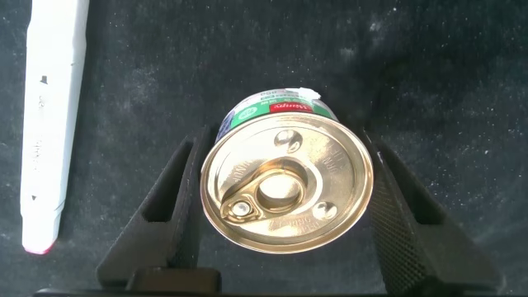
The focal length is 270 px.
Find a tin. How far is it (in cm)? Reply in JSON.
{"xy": [286, 181], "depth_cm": 10.8}
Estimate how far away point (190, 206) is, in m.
0.091
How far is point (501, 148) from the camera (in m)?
0.130
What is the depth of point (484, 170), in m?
0.137
